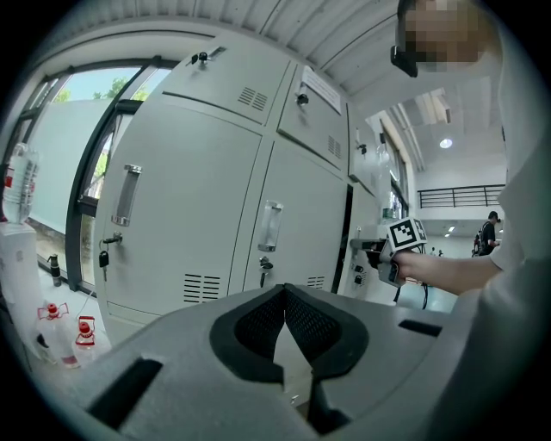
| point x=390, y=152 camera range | 2949 mm |
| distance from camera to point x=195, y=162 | 209 mm |
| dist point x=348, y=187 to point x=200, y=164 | 446 mm |
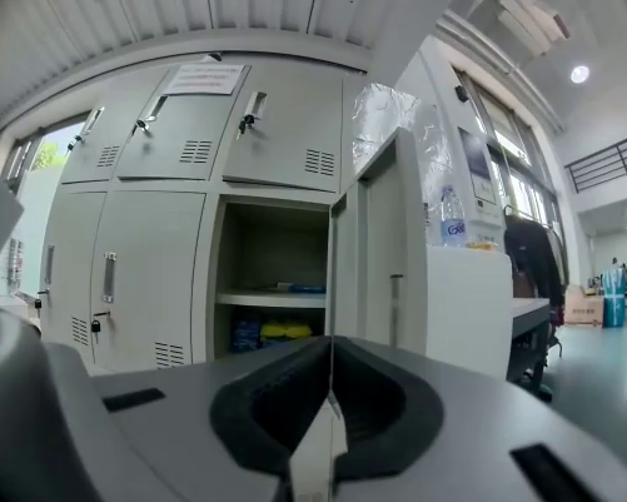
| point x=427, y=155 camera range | 546 mm |
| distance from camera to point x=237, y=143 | 382 mm |
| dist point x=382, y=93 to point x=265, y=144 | 556 mm |
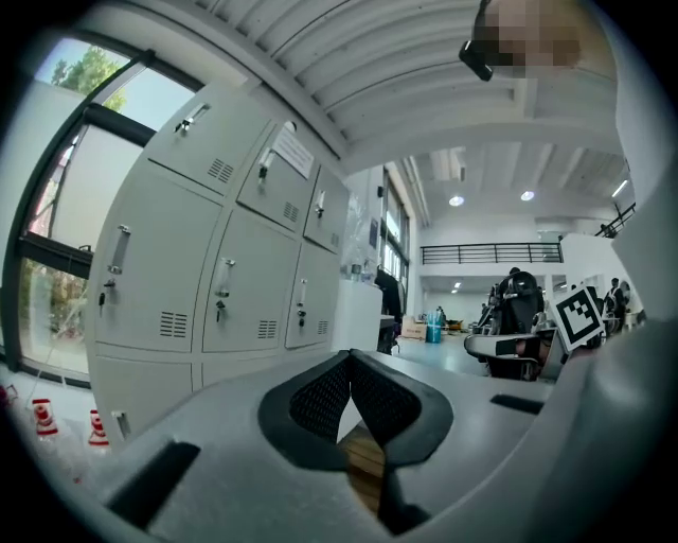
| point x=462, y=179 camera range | 3884 mm |
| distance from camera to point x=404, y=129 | 1213 mm |
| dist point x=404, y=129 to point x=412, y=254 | 4902 mm |
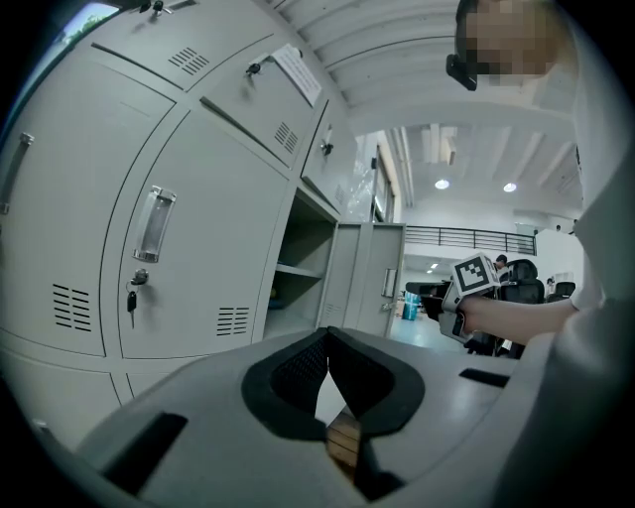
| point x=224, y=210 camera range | 242 mm |
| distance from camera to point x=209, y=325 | 230 mm |
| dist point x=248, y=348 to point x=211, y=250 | 225 mm |
